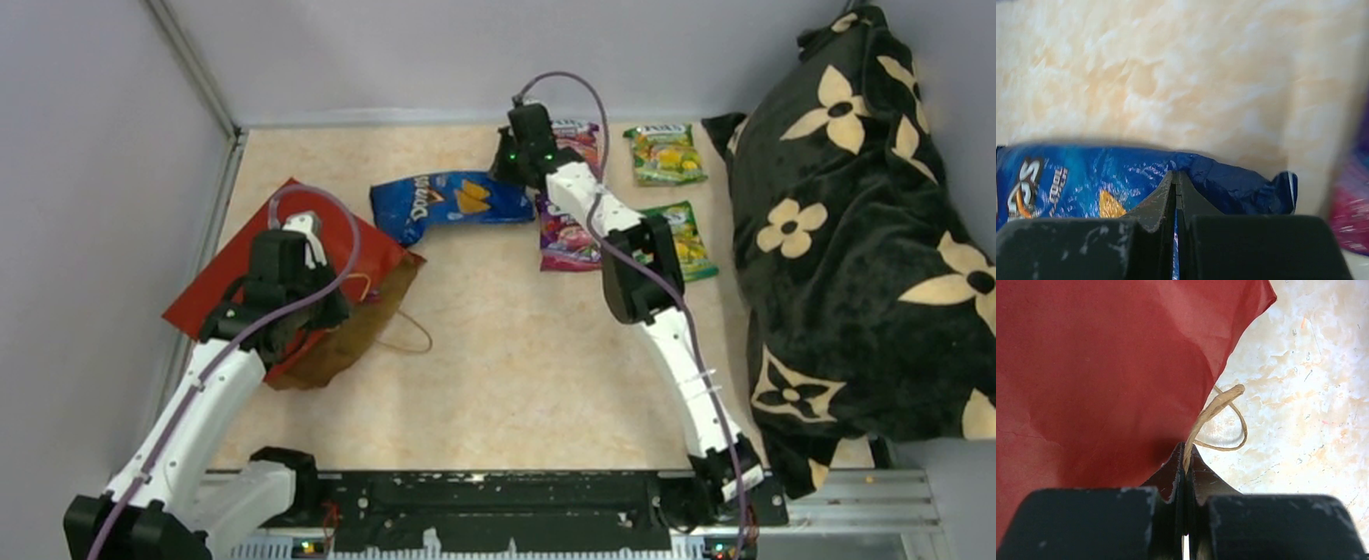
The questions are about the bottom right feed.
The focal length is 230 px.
### Give me the range from the camera to the red paper @ (1112, 367).
0.177 metres.

### What depth does the camera see pixel (1190, 363) at?
0.186 metres.

### For this image, determine the depth of pixel (1324, 381).
0.314 metres.

